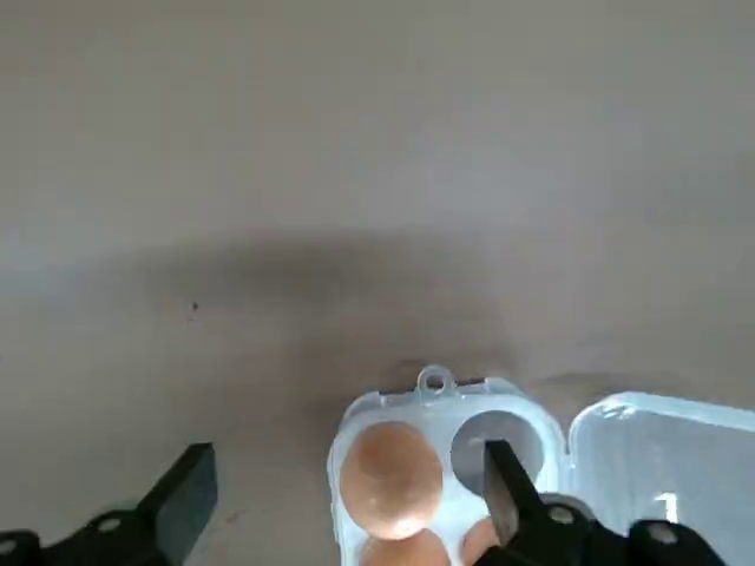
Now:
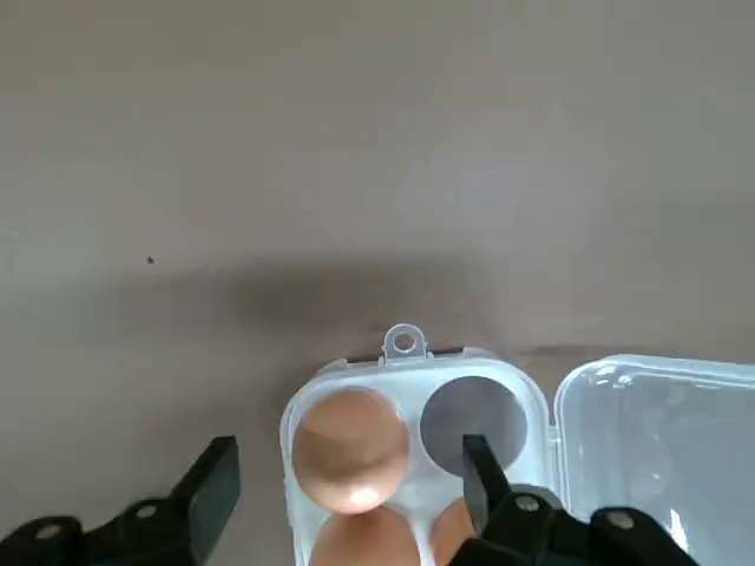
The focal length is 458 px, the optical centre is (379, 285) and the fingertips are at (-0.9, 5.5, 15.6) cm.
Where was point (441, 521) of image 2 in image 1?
[470, 538]
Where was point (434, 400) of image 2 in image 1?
[462, 432]
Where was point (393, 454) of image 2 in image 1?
[428, 484]
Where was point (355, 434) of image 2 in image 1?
[393, 465]
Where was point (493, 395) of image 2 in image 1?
[514, 426]
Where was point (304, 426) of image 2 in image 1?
[348, 460]
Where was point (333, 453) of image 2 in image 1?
[374, 483]
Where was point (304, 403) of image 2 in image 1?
[346, 438]
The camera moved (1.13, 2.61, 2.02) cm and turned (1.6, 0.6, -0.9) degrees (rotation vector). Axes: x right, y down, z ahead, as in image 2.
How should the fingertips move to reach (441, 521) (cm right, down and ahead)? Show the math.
In image 1: (470, 538)
Lens distortion: small
With the camera's turn undone = (470, 538) rotated by (-1.6, -0.6, 0.9) degrees = (462, 556)
Disparity in y = 556 - 521 = 35 px
Pixels from centre = 556 - 285 = 271 px
Depth = (focal length * move down - pixels from centre * move ahead) / disparity = (458 * 2.61 - 271 * 2.02) / 35 = (1195.38 - 547.42) / 35 = 647.96 / 35 = 18.5 cm
Right of the camera ~ 2.6 cm
Down from the camera ~ 9.7 cm
From the fingertips = (right, down, depth) - fingertips = (2.6, 9.7, 18.5) - (-0.9, 5.5, 15.6) = (3.5, 4.2, 2.9) cm
Would the fingertips close on that exact spot? no
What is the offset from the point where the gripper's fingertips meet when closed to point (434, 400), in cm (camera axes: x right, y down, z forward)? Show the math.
In image 1: (462, 432)
Lens distortion: small
With the camera's turn undone = (462, 432) rotated by (-1.6, -0.6, 0.9) degrees = (455, 447)
Disparity in y = 447 - 400 = 47 px
Pixels from centre = 447 - 285 = 162 px
Depth = (focal length * move down - pixels from centre * move ahead) / disparity = (458 * 2.61 - 162 * 2.02) / 47 = (1195.38 - 327.24) / 47 = 868.14 / 47 = 18.5 cm
Right of the camera = (x - centre x) * depth / focal length = (434 - 379) * 18.5 / 458 = 2.2 cm
Down from the camera = (y - centre y) * depth / focal length = (400 - 285) * 18.5 / 458 = 4.6 cm
From the fingertips = (right, down, depth) - fingertips = (2.2, 4.6, 18.5) - (-0.9, 5.5, 15.6) = (3.1, -0.9, 2.9) cm
Would the fingertips close on that exact spot? no
